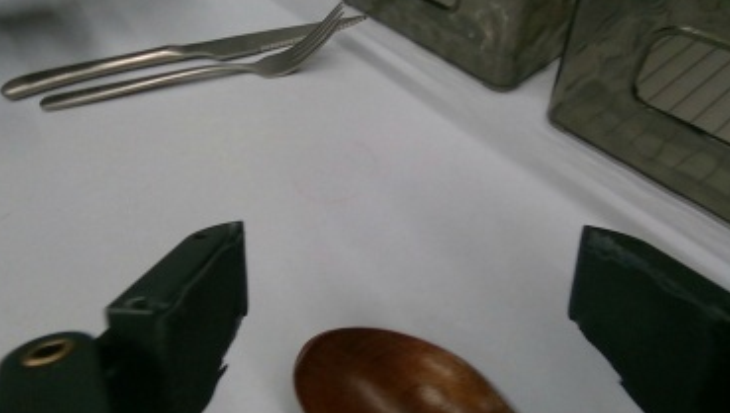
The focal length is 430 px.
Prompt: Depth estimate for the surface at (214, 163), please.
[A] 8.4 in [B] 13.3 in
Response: [A] 8.4 in

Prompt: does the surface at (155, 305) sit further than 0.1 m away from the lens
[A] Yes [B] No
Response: [B] No

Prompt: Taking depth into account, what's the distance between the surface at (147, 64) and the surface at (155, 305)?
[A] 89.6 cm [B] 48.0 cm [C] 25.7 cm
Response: [C] 25.7 cm

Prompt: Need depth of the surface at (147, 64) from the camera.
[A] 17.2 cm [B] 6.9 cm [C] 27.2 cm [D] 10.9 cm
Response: [C] 27.2 cm

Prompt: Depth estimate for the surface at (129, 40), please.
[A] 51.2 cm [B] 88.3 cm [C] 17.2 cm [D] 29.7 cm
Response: [D] 29.7 cm

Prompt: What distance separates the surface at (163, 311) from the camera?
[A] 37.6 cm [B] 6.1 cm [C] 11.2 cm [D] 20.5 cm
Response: [B] 6.1 cm

